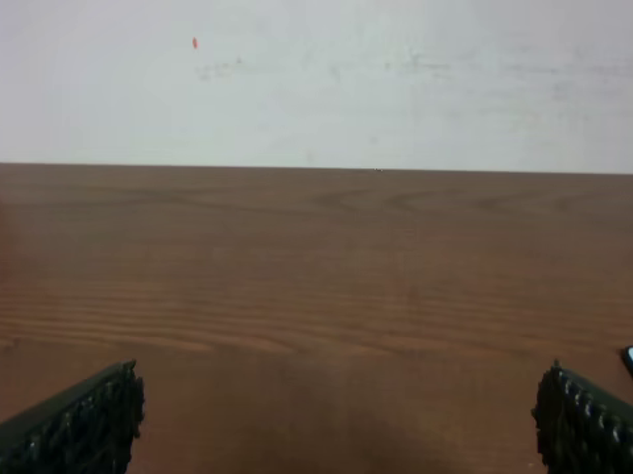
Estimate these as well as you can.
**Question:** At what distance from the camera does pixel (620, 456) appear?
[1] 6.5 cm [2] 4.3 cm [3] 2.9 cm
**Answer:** [1]

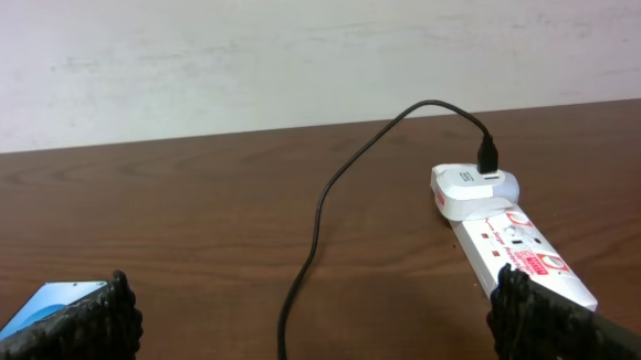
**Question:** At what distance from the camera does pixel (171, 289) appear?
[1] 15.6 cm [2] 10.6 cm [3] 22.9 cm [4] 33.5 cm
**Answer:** [4]

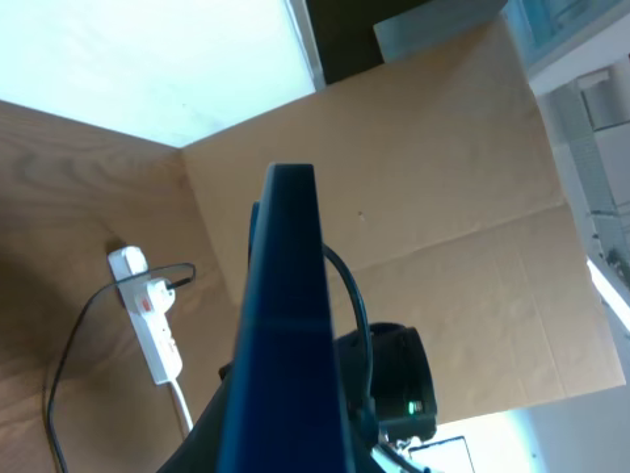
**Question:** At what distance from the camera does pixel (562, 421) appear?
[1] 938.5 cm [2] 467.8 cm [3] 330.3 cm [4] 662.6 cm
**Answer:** [3]

